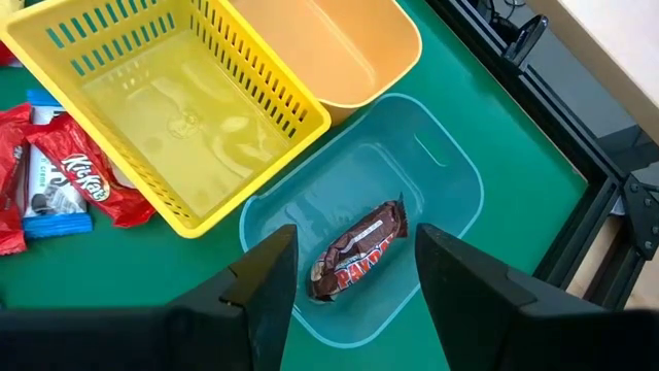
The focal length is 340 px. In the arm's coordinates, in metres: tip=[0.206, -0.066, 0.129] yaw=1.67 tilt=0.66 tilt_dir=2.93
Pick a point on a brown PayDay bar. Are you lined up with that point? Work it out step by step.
Brown PayDay bar: at (353, 254)
Where the gripper would land if lowered vertically: (297, 260)
Offset right in the picture: about 0.031 m
Offset up in the picture: about 0.003 m
Picture right, in the arm's axes = (cos(yaw), sin(yaw)) = (cos(1.67), sin(1.67)) = (-0.099, 0.995)
Picture up, in the arm's axes = (-sin(yaw), cos(yaw)) = (-0.995, -0.099)
Move = offset right * picture right + offset up * picture up = 0.031 * (-0.099, 0.995) + 0.003 * (-0.995, -0.099) = (-0.006, 0.031) m
Goal = tip + move = (0.206, -0.066) + (-0.006, 0.031) = (0.200, -0.035) m
Length of the move = sqrt((-0.006)^2 + 0.031^2) = 0.032 m
Lined up (within 0.02 m)? 0.032 >= 0.02, so no
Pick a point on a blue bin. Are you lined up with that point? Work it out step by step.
Blue bin: at (394, 155)
Where the gripper would land if lowered vertically: (297, 260)
Offset right in the picture: about 0.077 m
Offset up in the picture: about 0.085 m
Picture right, in the arm's axes = (cos(yaw), sin(yaw)) = (cos(1.67), sin(1.67)) = (-0.099, 0.995)
Picture up, in the arm's axes = (-sin(yaw), cos(yaw)) = (-0.995, -0.099)
Move = offset right * picture right + offset up * picture up = 0.077 * (-0.099, 0.995) + 0.085 * (-0.995, -0.099) = (-0.092, 0.068) m
Goal = tip + move = (0.206, -0.066) + (-0.092, 0.068) = (0.114, 0.002) m
Length of the move = sqrt((-0.092)^2 + 0.068^2) = 0.114 m
Lined up (within 0.02 m)? 0.114 >= 0.02, so no
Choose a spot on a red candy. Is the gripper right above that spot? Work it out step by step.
Red candy: at (60, 138)
Where the gripper would land if lowered vertically: (297, 260)
Offset right in the picture: about -0.150 m
Offset up in the picture: about 0.067 m
Picture right, in the arm's axes = (cos(yaw), sin(yaw)) = (cos(1.67), sin(1.67)) = (-0.099, 0.995)
Picture up, in the arm's axes = (-sin(yaw), cos(yaw)) = (-0.995, -0.099)
Move = offset right * picture right + offset up * picture up = -0.150 * (-0.099, 0.995) + 0.067 * (-0.995, -0.099) = (-0.052, -0.156) m
Goal = tip + move = (0.206, -0.066) + (-0.052, -0.156) = (0.154, -0.222) m
Length of the move = sqrt((-0.052)^2 + (-0.156)^2) = 0.164 m
Lined up (within 0.02 m)? 0.164 >= 0.02, so no
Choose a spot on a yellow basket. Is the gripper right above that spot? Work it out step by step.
Yellow basket: at (183, 96)
Where the gripper would land if lowered vertically: (297, 260)
Offset right in the picture: about -0.089 m
Offset up in the picture: about 0.116 m
Picture right, in the arm's axes = (cos(yaw), sin(yaw)) = (cos(1.67), sin(1.67)) = (-0.099, 0.995)
Picture up, in the arm's axes = (-sin(yaw), cos(yaw)) = (-0.995, -0.099)
Move = offset right * picture right + offset up * picture up = -0.089 * (-0.099, 0.995) + 0.116 * (-0.995, -0.099) = (-0.107, -0.100) m
Goal = tip + move = (0.206, -0.066) + (-0.107, -0.100) = (0.099, -0.166) m
Length of the move = sqrt((-0.107)^2 + (-0.100)^2) = 0.146 m
Lined up (within 0.02 m)? 0.146 >= 0.02, so no
